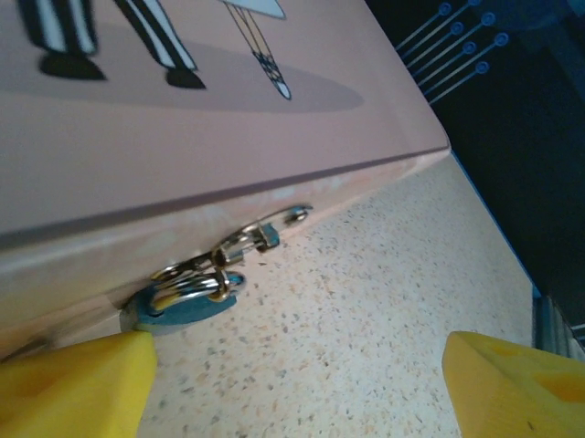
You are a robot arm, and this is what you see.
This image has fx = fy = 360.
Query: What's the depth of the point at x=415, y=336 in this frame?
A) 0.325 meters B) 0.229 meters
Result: B
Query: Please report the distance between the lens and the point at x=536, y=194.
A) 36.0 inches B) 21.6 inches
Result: B
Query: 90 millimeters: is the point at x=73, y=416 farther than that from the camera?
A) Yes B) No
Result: B
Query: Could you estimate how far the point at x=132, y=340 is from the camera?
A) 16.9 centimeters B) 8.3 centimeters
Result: B
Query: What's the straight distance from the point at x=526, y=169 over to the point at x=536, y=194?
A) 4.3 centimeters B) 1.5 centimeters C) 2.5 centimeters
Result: A
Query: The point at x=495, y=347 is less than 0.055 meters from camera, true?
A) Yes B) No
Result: B
